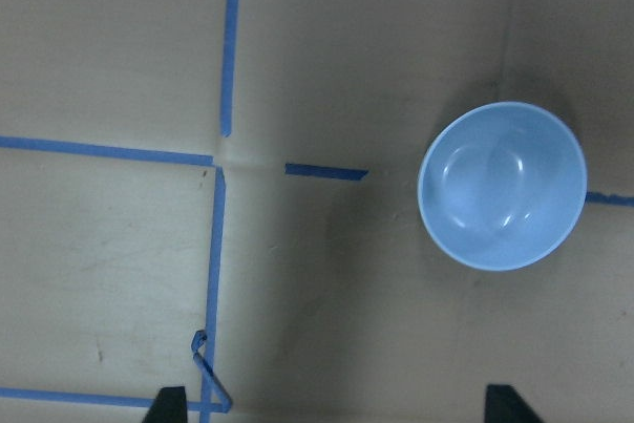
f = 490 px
In this wrist-cam shot, is the blue bowl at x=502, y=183 right of the fingers?
[A] No
[B] Yes
B

If the hand keeps moving straight where it points, how far until the fingertips are level with the blue bowl?
[A] 28.2 cm
[B] 116.2 cm
[C] 57.2 cm
A

Up or down relative to the camera picture to get the arm pointing at the blue bowl?
[A] down
[B] up
B

